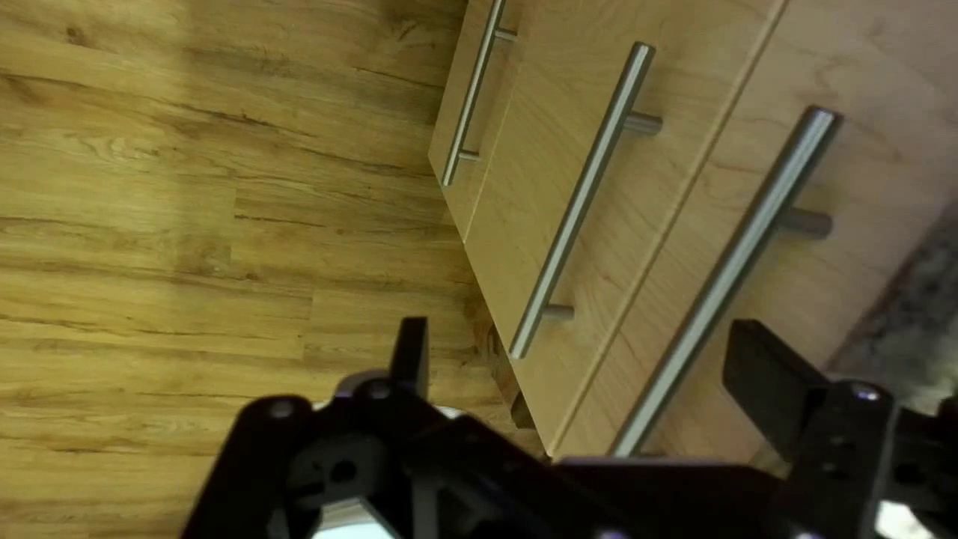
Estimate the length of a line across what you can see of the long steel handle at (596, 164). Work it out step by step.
Physical size: about 19.8 cm
Edge pixels: (517, 358), (646, 45)
Size in pixels = sqrt((646 - 517)^2 + (358 - 45)^2) = 339 px
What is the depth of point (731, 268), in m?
0.20
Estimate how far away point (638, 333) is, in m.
0.28
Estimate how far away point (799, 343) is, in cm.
19.1
